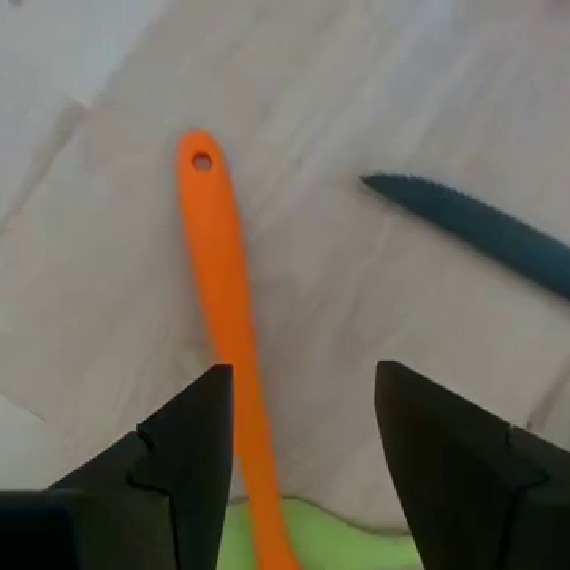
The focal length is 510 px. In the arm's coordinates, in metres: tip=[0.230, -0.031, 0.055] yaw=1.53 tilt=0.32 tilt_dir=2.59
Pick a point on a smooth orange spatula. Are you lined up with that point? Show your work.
Smooth orange spatula: at (224, 301)
Where the gripper would land: (256, 337)
Gap right in the picture ≈ -0.010 m
Gap up in the picture ≈ 0.012 m
Picture right, in the arm's axes = (cos(yaw), sin(yaw)) = (cos(1.53), sin(1.53)) = (0.041, 0.999)
Picture up, in the arm's axes = (-sin(yaw), cos(yaw)) = (-0.999, 0.041)
Move = gap right × picture right + gap up × picture up = -0.010 × (0.041, 0.999) + 0.012 × (-0.999, 0.041) = (-0.012, -0.009) m
Target = tip + move = (0.230, -0.031) + (-0.012, -0.009) = (0.218, -0.040) m
Distance to move = √((-0.012)² + (-0.009)²) = 0.015 m
Lined up (within 0.02 m)? 0.015 < 0.02, so yes
